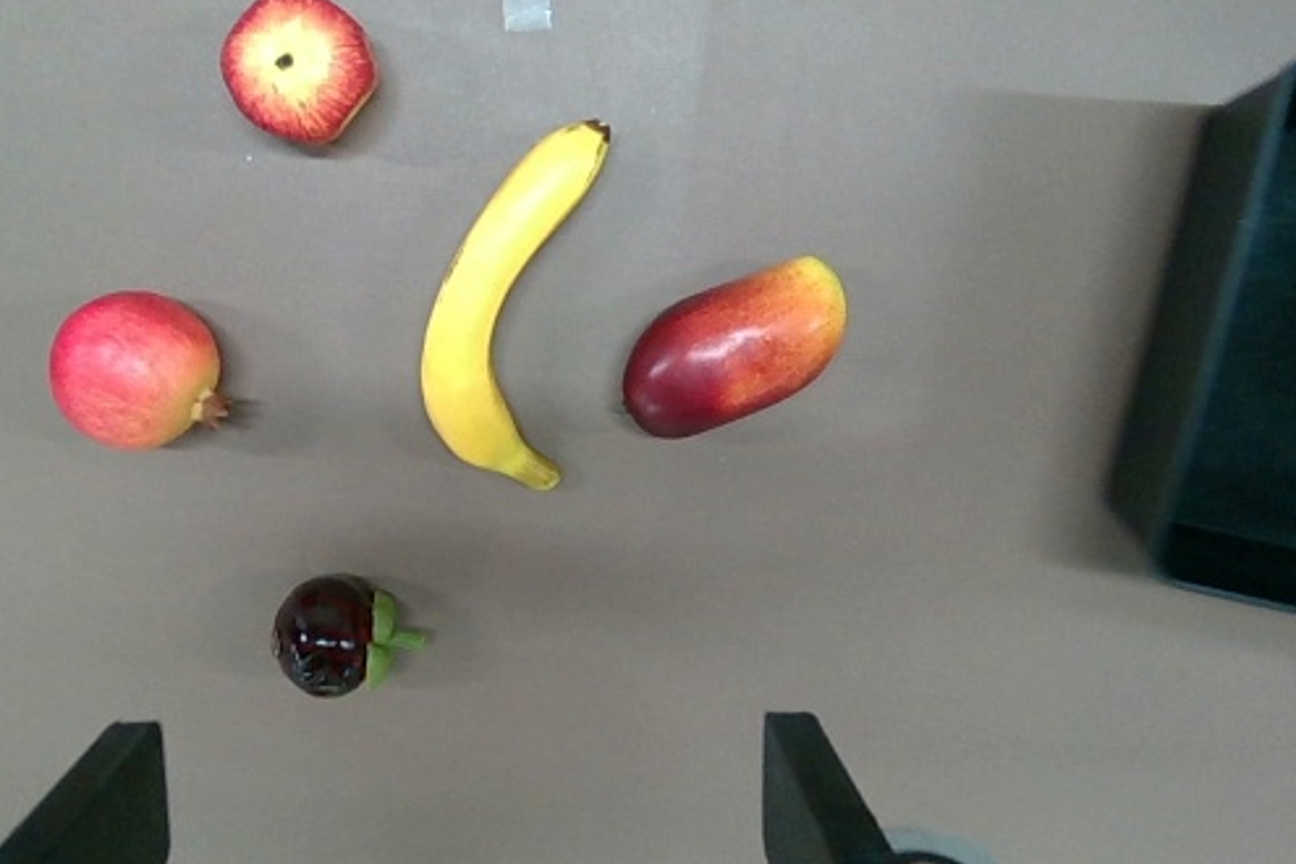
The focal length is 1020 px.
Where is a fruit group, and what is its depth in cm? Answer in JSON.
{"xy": [134, 357], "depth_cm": 46.9}
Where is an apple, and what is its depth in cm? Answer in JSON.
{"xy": [297, 58], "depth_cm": 45.1}
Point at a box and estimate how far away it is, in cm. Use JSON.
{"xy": [1239, 462], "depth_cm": 54.5}
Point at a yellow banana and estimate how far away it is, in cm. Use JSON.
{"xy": [464, 404], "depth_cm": 50.9}
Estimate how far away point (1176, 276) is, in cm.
51.4
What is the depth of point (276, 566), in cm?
55.6
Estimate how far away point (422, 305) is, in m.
0.533
